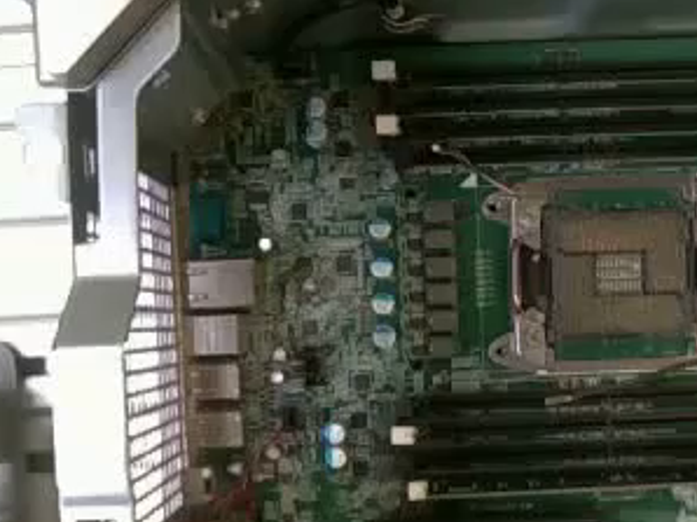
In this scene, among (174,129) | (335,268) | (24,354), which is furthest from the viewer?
(24,354)

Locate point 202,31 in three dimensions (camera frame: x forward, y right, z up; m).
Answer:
(0.256, -0.039, 0.061)

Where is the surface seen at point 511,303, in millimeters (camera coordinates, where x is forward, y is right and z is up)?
(347, 62, -16)

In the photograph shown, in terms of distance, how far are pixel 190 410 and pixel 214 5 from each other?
14.1cm

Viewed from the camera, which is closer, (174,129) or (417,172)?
(174,129)

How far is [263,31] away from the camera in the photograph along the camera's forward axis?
0.330 m

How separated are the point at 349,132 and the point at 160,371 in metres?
0.129

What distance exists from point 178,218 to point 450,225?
0.101 m

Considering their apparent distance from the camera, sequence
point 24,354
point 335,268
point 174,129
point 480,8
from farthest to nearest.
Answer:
point 24,354, point 335,268, point 480,8, point 174,129

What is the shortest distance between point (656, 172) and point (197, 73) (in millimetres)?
183

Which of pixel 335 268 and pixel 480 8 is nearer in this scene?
pixel 480 8

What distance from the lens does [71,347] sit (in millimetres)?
207

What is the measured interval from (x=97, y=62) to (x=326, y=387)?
16.9cm

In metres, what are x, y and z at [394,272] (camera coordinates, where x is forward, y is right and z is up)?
(0.354, 0.018, -0.005)

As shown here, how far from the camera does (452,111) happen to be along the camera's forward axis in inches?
13.99

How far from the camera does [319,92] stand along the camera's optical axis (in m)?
0.362

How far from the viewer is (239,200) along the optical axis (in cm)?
36.0

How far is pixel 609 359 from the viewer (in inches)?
13.65

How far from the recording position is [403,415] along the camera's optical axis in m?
0.343

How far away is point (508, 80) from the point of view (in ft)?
1.167

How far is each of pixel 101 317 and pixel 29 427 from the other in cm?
19.1

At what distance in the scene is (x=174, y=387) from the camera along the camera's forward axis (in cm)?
30.7
